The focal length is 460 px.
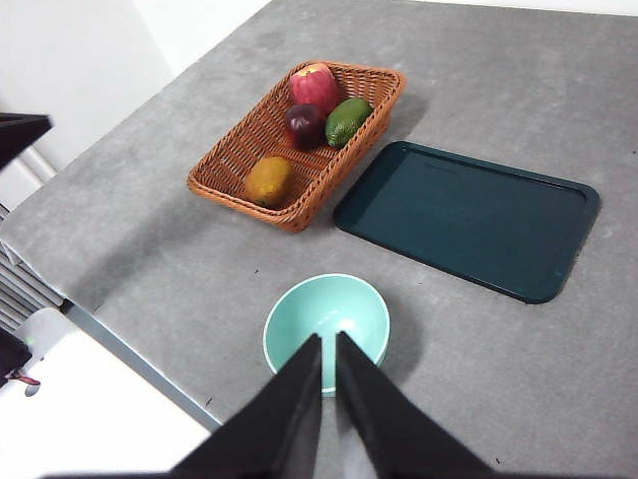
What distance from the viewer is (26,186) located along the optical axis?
4.386 feet

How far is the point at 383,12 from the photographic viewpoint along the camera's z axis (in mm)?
858

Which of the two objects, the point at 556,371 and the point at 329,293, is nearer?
the point at 556,371

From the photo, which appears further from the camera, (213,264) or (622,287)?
(213,264)

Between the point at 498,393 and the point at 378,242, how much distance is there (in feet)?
0.664

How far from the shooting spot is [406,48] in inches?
30.23

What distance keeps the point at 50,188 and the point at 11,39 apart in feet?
2.153

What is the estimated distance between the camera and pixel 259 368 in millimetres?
470

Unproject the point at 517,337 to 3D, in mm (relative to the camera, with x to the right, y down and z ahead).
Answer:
(184, 91, 422)

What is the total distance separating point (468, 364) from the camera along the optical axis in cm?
41.8

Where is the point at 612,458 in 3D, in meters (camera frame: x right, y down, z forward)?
(0.224, 0.168, 0.346)

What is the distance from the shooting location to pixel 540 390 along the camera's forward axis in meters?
0.390

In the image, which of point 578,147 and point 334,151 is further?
point 334,151

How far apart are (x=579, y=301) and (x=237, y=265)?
371 mm

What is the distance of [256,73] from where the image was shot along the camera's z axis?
83.9 centimetres

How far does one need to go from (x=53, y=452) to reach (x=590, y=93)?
2.474 feet

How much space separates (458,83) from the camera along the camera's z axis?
673mm

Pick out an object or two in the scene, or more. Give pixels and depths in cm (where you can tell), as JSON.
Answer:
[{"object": "wicker basket", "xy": [315, 165]}, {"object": "green fruit", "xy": [348, 120], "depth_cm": 59.4}, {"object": "bowl", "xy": [326, 321], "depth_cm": 46.9}, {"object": "bench", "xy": [521, 78], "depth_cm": 64.5}, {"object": "yellowish fruit", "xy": [269, 181], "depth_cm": 57.3}, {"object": "dark fruit", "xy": [303, 124], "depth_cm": 61.1}]
